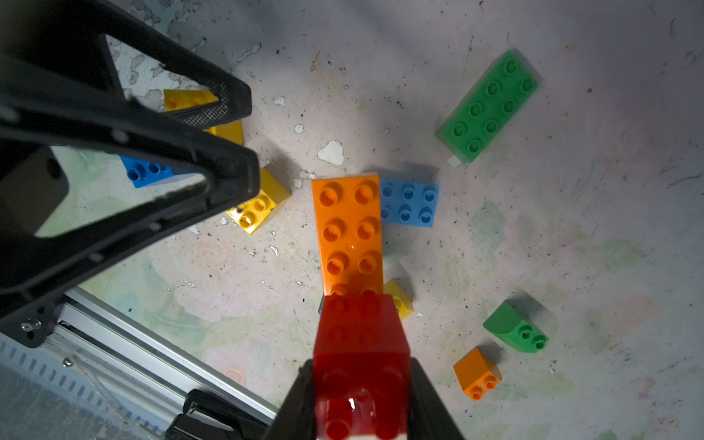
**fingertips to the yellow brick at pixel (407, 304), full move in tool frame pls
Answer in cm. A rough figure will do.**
Right by 4 cm, down by 6 cm, forward by 10 cm.

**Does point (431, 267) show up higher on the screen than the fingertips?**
Yes.

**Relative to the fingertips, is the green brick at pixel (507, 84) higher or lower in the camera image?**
Higher.

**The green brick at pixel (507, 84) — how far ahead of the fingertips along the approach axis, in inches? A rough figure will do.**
Around 5 in.

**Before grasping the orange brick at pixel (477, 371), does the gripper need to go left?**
No.

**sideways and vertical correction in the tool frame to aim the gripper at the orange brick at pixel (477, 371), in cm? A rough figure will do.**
Right by 11 cm, down by 13 cm.

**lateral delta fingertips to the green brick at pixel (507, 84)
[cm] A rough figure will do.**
Right by 10 cm.

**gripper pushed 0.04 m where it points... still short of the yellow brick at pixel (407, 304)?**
Yes.

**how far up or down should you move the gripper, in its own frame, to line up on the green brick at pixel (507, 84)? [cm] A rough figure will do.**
Up by 9 cm.

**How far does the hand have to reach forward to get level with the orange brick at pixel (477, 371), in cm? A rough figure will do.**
Around 9 cm.

